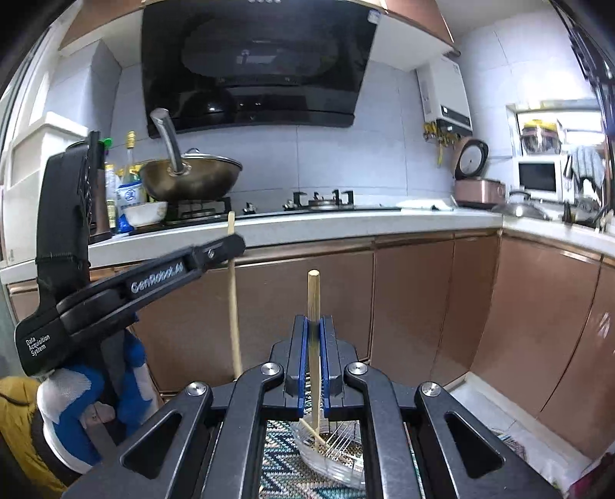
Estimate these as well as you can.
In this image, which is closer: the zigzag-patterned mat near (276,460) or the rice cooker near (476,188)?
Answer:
The zigzag-patterned mat is the nearer one.
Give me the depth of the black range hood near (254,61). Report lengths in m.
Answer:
Its depth is about 0.570 meters.
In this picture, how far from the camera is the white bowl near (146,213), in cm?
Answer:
Maybe 41.9 centimeters.
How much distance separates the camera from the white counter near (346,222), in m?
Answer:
It's about 0.474 meters away.
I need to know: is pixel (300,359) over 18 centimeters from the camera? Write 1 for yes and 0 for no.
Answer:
0
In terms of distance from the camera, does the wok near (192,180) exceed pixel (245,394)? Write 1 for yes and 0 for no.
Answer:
1
